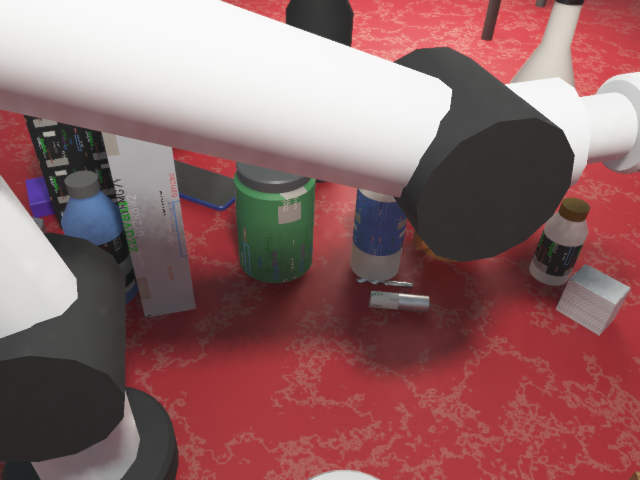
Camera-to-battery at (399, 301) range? 606 millimeters
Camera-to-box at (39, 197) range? 721 millimeters
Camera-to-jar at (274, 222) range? 581 millimeters
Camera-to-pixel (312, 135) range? 274 millimeters
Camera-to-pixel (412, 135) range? 296 millimeters
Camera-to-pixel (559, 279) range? 653 millimeters
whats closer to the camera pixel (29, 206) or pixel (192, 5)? Pixel (192, 5)
